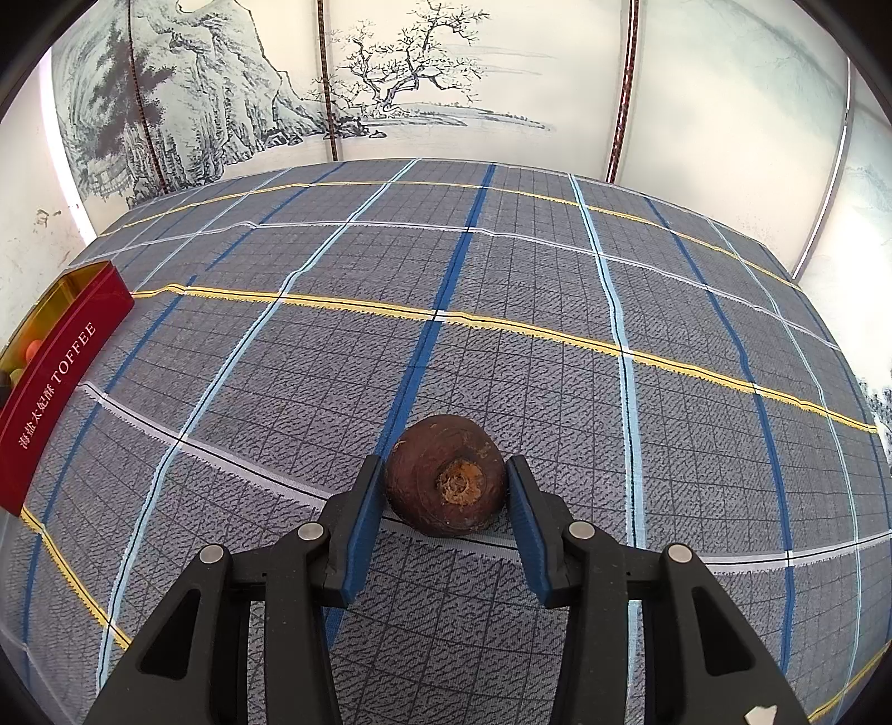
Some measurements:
Ignore everything else; how wide is the rough round brown fruit at pixel 444,472? Tell me briefly. Answer: Something like 0.039 metres.
